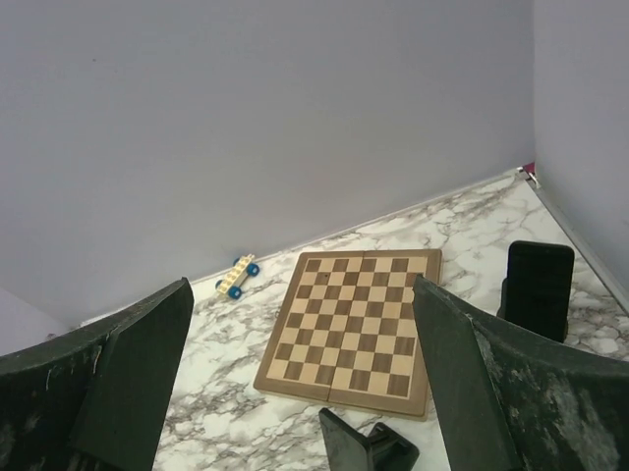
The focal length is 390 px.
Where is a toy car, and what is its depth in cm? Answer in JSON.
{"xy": [228, 287], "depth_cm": 82.8}
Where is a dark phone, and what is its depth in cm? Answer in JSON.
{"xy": [536, 293], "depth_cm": 47.7}
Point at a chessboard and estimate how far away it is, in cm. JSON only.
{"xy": [344, 345], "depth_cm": 63.3}
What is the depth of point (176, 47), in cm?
56.5
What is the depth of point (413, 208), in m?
0.808
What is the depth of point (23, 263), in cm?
85.1
